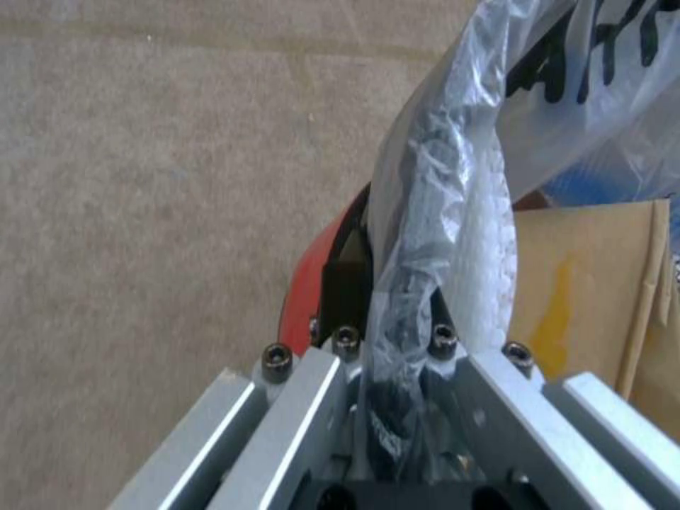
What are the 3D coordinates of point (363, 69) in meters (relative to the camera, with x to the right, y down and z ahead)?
(0.048, -0.311, 0.788)

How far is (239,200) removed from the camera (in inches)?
21.07

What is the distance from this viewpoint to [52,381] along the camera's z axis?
0.364 metres

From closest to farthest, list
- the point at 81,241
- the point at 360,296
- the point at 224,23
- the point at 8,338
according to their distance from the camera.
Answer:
the point at 360,296, the point at 8,338, the point at 81,241, the point at 224,23

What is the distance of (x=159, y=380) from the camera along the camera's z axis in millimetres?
396

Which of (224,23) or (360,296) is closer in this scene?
(360,296)

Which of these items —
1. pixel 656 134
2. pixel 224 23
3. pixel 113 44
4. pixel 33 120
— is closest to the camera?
pixel 656 134

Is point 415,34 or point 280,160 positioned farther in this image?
point 415,34

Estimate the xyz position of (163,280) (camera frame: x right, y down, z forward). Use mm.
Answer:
(-231, 28, 447)

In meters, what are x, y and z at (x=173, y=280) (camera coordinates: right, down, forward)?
(-0.221, 0.028, 0.451)

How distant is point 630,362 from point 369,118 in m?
0.625

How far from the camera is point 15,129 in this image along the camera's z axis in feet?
1.556

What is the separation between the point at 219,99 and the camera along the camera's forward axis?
615mm

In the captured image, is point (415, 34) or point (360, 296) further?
point (415, 34)

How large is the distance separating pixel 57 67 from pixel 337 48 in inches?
20.63

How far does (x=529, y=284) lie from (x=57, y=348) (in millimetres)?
464

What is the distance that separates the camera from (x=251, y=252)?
19.77 inches

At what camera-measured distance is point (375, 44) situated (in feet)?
2.785

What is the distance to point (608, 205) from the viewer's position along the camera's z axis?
0.519 ft

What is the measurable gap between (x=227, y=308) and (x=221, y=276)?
1.46 inches

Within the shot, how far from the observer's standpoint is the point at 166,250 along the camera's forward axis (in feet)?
1.524

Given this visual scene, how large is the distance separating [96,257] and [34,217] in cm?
8.6

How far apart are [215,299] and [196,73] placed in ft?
1.146
